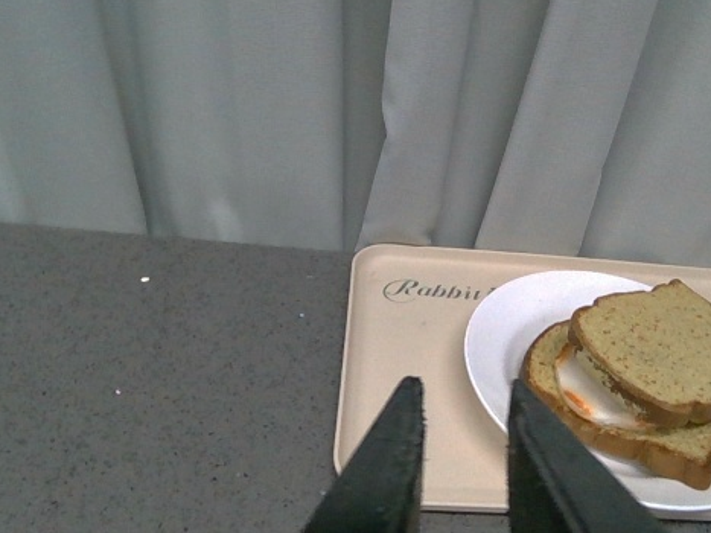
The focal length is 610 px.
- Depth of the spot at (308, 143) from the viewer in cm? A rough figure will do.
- 52cm.
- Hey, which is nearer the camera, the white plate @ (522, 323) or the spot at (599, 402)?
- The spot at (599, 402).
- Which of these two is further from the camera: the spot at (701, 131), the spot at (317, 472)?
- The spot at (701, 131).
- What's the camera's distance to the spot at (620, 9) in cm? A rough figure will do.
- 42cm.
